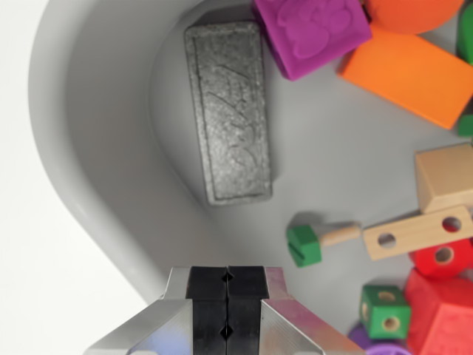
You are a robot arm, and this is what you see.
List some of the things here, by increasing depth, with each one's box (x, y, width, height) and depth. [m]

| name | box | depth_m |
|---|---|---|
| purple block | [254, 0, 118, 81] | 0.225 |
| gray metal bar | [186, 21, 86, 185] | 0.253 |
| orange rectangular block | [339, 25, 134, 104] | 0.261 |
| red block | [404, 269, 69, 86] | 0.286 |
| natural wood cube | [415, 143, 58, 70] | 0.289 |
| green cube with holes | [287, 226, 34, 42] | 0.290 |
| wooden strip with holes | [364, 206, 109, 54] | 0.305 |
| green cube with holes | [360, 285, 51, 54] | 0.308 |
| red wooden piece with holes | [409, 239, 64, 40] | 0.313 |

